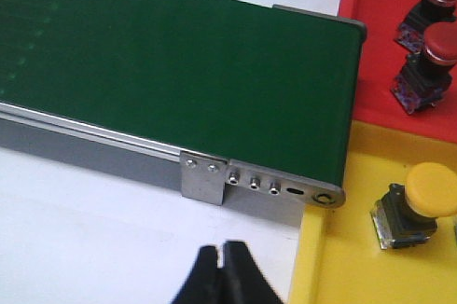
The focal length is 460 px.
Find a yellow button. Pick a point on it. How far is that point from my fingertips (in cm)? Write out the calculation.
Where the fingertips would meet: pixel (231, 280), depth: about 11.7 cm
Yellow button: pixel (435, 192), depth: about 29.3 cm
Forward = object depth - fingertip depth = 29.3 - 11.7 = 17.6 cm
Right of the fingertips: about 13.3 cm
Down from the fingertips: about -0.8 cm
Distance = sqrt(forward^2 + right^2 + down^2) = sqrt(17.6^2 + 13.3^2 + (-0.8)^2) = 22.1 cm
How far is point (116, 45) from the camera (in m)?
0.35
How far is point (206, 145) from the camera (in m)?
0.31
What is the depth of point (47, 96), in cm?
32.3
